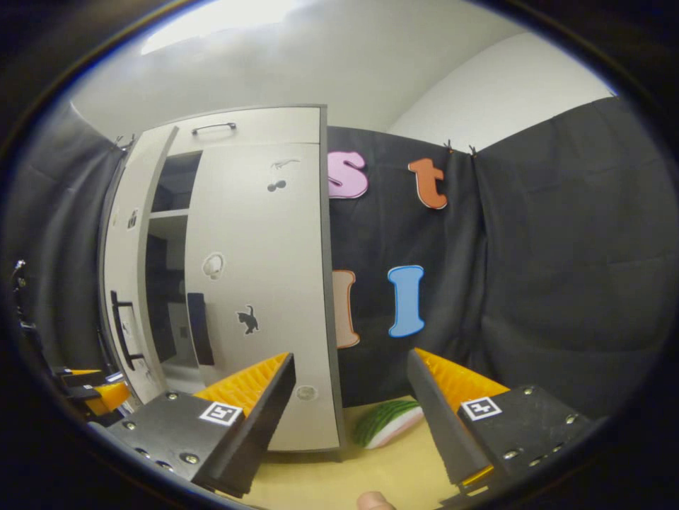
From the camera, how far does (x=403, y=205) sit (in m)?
0.847

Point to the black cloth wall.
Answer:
(566,247)

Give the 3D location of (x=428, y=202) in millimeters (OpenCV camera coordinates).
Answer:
(370, -252, 868)

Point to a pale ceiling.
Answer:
(318, 64)

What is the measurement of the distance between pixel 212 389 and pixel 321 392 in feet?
1.251

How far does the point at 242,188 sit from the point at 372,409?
0.850 metres

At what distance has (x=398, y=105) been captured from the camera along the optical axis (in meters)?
1.495

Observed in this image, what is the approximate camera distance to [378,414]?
56.4 cm

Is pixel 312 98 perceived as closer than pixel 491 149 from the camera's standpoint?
No

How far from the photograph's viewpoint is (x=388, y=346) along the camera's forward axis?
2.720 ft

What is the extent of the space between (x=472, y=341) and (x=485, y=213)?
705 mm

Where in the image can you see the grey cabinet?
(247, 131)

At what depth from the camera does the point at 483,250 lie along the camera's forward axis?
0.884m

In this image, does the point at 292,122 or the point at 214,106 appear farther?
the point at 214,106

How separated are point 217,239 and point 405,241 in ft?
2.219

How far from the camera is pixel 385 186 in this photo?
83.9 cm

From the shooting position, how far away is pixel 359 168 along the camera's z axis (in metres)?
0.820

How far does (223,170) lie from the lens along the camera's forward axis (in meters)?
0.393

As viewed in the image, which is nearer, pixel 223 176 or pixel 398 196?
pixel 223 176

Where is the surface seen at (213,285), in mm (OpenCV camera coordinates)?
(-233, 63, 367)
